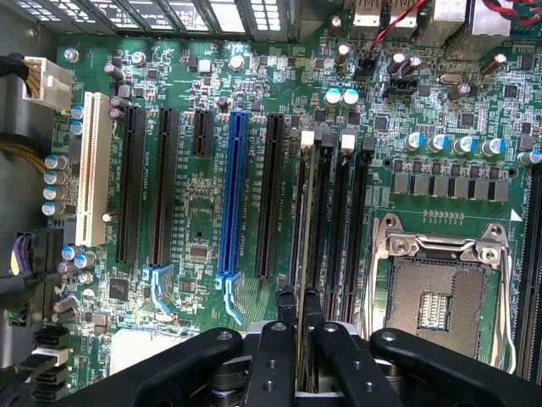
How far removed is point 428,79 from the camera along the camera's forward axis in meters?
0.181

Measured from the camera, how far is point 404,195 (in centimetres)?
18.3

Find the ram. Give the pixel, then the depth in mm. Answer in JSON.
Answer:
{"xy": [304, 230], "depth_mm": 186}

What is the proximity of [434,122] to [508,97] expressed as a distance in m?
0.041

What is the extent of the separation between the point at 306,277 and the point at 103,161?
132 mm

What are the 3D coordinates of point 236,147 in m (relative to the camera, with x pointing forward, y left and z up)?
(0.183, 0.018, 0.033)

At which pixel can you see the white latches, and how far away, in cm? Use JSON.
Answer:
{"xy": [347, 142], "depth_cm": 16.7}

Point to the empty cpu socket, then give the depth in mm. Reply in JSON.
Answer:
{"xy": [440, 288], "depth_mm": 181}

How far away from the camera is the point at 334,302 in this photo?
0.186 meters

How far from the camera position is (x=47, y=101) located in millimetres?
180

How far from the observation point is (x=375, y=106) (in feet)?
0.602

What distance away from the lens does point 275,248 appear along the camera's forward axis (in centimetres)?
19.0

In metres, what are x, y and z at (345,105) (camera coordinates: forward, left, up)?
(0.182, -0.041, 0.056)

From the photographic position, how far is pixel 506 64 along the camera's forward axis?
177 millimetres

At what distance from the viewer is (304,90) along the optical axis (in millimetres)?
187

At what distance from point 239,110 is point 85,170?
92 mm

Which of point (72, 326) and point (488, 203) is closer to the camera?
point (488, 203)

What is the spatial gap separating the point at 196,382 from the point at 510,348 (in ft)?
0.574

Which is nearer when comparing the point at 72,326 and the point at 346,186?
the point at 346,186
